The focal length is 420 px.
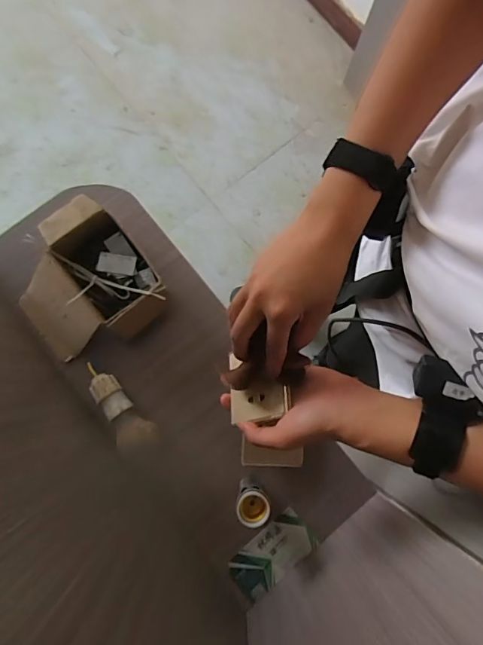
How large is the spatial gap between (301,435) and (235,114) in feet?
5.053

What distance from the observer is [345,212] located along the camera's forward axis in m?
0.357

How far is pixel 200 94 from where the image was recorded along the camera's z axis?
1.635 metres

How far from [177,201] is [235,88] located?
53.8 cm

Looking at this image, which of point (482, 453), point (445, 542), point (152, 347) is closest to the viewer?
point (482, 453)

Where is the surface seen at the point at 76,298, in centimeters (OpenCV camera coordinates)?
(-21.3, -3.1, 54.3)

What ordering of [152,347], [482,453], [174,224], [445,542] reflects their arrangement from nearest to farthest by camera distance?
1. [482,453]
2. [445,542]
3. [152,347]
4. [174,224]

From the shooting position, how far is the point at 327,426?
0.389 meters

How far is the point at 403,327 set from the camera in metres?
0.433

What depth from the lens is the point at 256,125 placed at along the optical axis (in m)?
1.631

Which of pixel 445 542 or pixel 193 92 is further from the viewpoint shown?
pixel 193 92

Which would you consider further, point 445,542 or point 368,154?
point 445,542

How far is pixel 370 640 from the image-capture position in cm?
36.5

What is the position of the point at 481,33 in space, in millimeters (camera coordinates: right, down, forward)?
(186, -224, 327)

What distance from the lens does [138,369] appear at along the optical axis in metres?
0.605

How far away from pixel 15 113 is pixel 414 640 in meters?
1.965

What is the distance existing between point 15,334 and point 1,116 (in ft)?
4.731

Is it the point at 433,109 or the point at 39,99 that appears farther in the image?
the point at 39,99

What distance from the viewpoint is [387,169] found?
0.349 metres

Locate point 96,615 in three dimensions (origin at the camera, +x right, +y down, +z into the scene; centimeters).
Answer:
(-10.3, 20.9, 30.0)

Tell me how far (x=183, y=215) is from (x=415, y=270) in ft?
4.161

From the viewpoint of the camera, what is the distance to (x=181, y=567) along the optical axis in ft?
1.801

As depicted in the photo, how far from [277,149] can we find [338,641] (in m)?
1.524
